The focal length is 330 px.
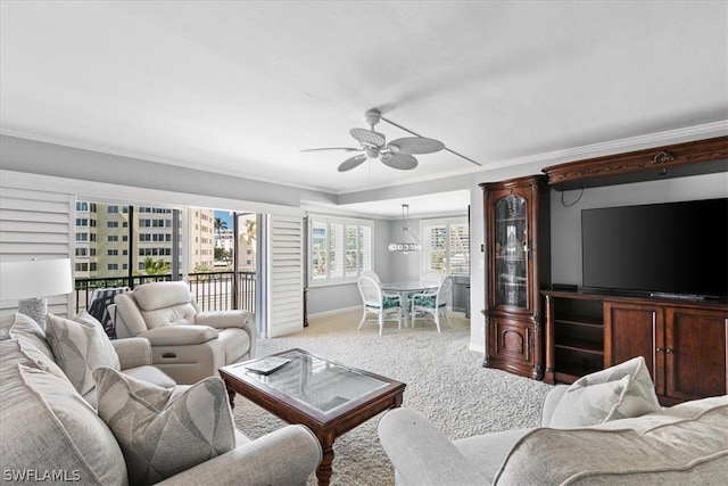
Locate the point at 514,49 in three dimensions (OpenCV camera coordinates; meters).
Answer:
(0.80, -1.03, 1.77)

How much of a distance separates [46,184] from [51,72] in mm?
1579

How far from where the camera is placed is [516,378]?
3352mm

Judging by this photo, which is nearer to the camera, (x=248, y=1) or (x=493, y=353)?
(x=248, y=1)

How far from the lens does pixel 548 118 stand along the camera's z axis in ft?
8.87

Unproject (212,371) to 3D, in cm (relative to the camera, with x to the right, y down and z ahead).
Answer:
(-126, 106, 274)

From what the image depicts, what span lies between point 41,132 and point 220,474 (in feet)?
11.9

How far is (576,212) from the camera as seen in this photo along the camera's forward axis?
11.7 feet

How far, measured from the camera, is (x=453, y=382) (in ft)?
10.5

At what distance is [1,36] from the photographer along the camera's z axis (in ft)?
5.50

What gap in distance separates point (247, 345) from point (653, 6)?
3664 mm

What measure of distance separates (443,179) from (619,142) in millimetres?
1931

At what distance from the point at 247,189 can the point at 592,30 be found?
409 cm

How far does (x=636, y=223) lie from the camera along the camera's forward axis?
298cm

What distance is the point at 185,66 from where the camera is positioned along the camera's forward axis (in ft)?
6.38

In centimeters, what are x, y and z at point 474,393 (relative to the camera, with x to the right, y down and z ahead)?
(100, 135, 298)

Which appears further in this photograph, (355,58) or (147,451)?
(355,58)

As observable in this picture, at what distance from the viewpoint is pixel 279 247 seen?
4988 millimetres

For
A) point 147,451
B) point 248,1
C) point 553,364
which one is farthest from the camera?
point 553,364

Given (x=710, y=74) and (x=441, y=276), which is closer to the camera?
(x=710, y=74)

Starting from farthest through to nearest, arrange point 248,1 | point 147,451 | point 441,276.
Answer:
point 441,276, point 248,1, point 147,451

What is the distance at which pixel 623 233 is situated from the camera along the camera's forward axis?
3.04 meters

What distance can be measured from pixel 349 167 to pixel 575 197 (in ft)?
8.20
